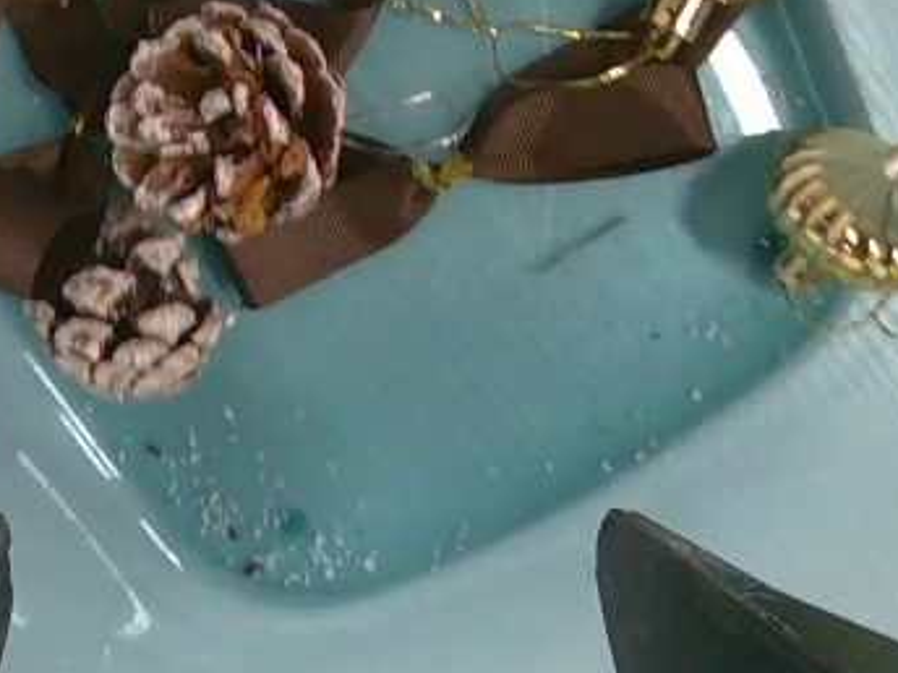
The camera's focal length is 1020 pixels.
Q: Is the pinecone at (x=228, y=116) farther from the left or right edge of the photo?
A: right
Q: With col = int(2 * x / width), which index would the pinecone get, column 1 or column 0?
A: column 0
